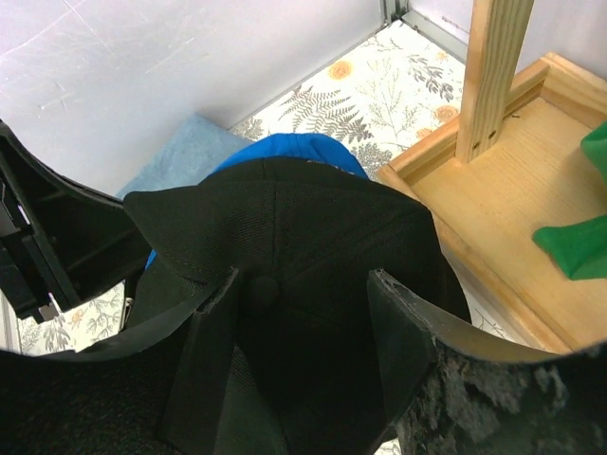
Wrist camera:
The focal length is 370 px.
The distance between the lens and the spot at (322, 306) is 150 mm.
Depth comparison of the spot at (593, 142) and the spot at (556, 20): the farther is the spot at (556, 20).
In the real scene, the spot at (226, 143) and the spot at (398, 25) are separated by 319 mm, point to point.
The distance from the camera to the spot at (398, 25) is 557 mm.
In the comparison between the spot at (303, 215) and the spot at (167, 319), the closer to the camera is the spot at (167, 319).
The spot at (226, 143) has a depth from the camera of 506 mm.
The spot at (556, 20) lies at a distance from the spot at (167, 319) of about 477 mm.
